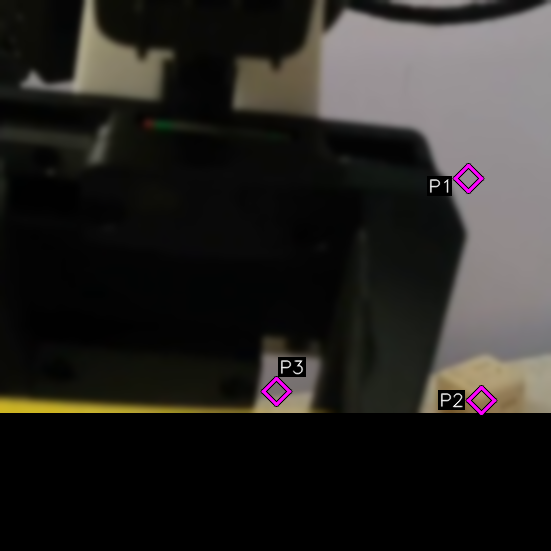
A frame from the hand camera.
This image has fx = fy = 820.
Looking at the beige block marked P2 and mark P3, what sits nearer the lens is the beige block marked P2.
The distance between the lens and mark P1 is 0.811 m.
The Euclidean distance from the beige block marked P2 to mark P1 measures 0.241 m.
